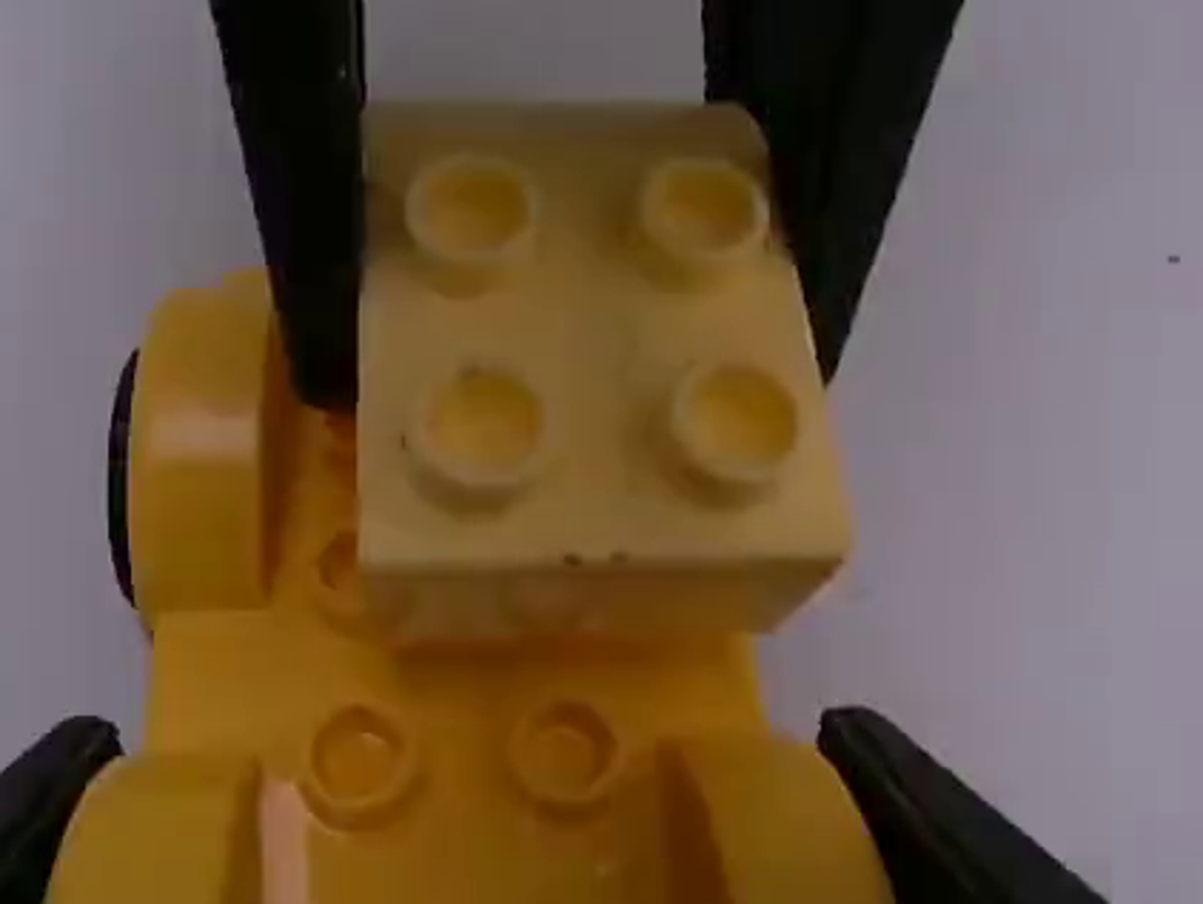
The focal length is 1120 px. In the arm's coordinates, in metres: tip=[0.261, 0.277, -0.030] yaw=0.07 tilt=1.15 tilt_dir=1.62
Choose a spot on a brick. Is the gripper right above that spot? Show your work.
Brick: at (602, 357)
Going straight down, the gripper lands at: (484, 779)
Gap right in the image ~ 0.006 m
Gap up in the image ~ 0.015 m
Image right, in the arm's axes = (cos(yaw), sin(yaw)) = (cos(0.07), sin(0.07)) = (0.998, 0.070)
Image up, in the arm's axes = (-sin(yaw), cos(yaw)) = (-0.070, 0.998)
Move = gap right * image right + gap up * image up = 0.006 * (0.998, 0.070) + 0.015 * (-0.070, 0.998) = (0.005, 0.015) m
Goal = tip + move = (0.261, 0.277) + (0.005, 0.015) = (0.266, 0.292) m
Length of the move = sqrt(0.005**2 + 0.015**2) = 0.016 m
Lined up (within 0.02 m)? 0.016 < 0.02, so yes
